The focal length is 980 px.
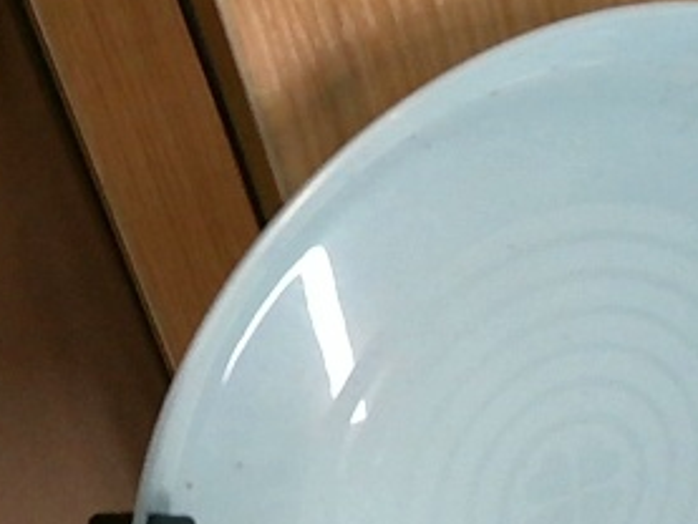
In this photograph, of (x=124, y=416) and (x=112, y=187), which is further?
(x=124, y=416)

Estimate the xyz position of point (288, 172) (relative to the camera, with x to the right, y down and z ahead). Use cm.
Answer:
(-1.0, -1.5, 15.8)

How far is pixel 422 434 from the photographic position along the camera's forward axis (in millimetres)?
173

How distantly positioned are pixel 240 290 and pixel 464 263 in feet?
0.129

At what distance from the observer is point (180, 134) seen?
29.6cm

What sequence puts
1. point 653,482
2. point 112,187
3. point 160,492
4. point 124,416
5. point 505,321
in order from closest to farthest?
point 160,492, point 505,321, point 653,482, point 112,187, point 124,416

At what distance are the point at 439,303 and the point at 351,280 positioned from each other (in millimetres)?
17

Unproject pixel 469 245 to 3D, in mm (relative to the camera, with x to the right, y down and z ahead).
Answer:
(19, -3, 166)

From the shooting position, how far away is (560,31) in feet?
0.500

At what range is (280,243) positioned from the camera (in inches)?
5.83

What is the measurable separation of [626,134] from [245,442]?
0.267ft

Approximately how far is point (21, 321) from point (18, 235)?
2.8 cm

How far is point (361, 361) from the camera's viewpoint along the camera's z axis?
16.4 cm

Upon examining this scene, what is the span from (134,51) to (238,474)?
16.7 cm

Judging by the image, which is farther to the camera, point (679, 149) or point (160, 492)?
point (679, 149)

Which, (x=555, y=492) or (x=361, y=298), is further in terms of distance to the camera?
(x=555, y=492)

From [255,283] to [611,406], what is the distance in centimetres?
7.8

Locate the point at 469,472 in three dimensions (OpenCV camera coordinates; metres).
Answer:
(0.021, 0.037, 0.180)

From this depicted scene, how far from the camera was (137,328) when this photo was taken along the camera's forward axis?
32.3 cm

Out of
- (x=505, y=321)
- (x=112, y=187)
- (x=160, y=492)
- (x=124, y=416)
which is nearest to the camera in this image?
(x=160, y=492)

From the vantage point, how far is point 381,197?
15.6cm

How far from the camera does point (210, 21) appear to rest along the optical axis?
151mm

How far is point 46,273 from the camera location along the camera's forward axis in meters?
0.303
